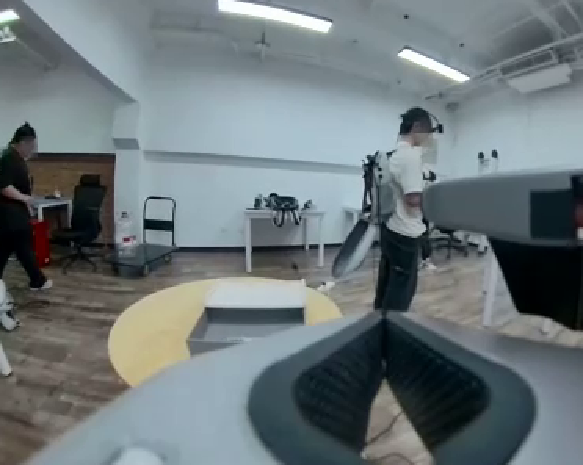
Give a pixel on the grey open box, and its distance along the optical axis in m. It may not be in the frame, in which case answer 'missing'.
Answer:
(254, 317), 0.55 m
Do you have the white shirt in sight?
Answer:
Yes.
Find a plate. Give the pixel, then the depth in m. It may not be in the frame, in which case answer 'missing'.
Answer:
missing
